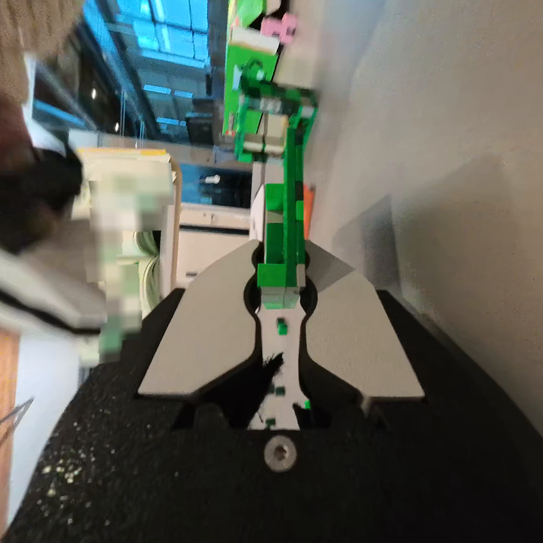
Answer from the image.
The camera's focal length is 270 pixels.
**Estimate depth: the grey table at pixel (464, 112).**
approx. 8.8cm

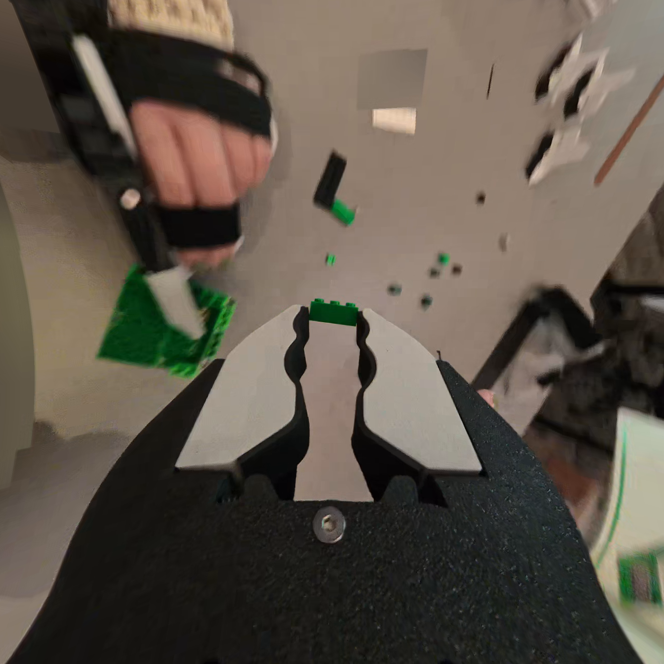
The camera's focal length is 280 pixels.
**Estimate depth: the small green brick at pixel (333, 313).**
approx. 13.9cm

